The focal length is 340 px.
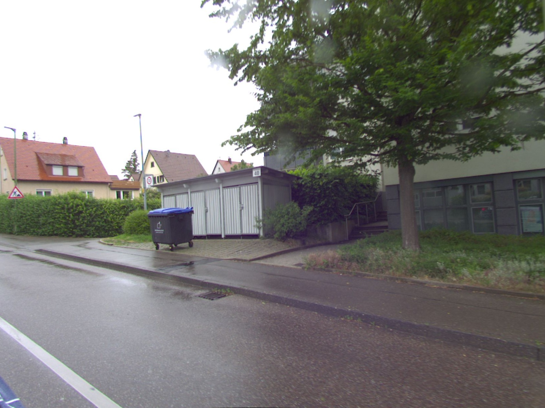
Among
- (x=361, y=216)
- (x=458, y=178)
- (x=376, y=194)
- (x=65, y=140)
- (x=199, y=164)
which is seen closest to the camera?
(x=458, y=178)

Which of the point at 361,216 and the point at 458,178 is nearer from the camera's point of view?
the point at 458,178

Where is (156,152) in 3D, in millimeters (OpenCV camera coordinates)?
(-18482, -8002, 52956)

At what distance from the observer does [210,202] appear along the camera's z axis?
485 inches

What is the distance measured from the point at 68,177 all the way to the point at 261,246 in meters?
37.1

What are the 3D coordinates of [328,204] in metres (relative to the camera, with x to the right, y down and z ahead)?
(1.92, 0.00, 11.93)

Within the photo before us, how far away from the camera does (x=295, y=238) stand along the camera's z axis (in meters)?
10.4

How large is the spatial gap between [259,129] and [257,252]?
320 cm

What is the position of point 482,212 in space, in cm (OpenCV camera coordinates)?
(637, 25, 1071)

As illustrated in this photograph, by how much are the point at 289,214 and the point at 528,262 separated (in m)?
6.04

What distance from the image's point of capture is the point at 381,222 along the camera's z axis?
563 inches

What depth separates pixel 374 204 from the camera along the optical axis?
1649 cm

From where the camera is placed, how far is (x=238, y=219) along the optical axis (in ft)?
37.7

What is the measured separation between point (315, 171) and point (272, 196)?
77.4 inches

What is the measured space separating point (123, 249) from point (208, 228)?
9.81 feet

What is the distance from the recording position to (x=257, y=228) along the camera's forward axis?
11.0 metres

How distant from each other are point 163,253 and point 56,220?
1230cm

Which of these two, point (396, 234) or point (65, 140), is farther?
point (65, 140)

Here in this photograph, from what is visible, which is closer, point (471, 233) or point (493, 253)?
point (493, 253)

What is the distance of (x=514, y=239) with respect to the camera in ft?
28.3

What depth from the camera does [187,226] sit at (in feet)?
34.9

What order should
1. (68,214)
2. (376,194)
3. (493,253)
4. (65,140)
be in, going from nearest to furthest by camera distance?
(493,253), (376,194), (68,214), (65,140)

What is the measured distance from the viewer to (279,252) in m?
9.20
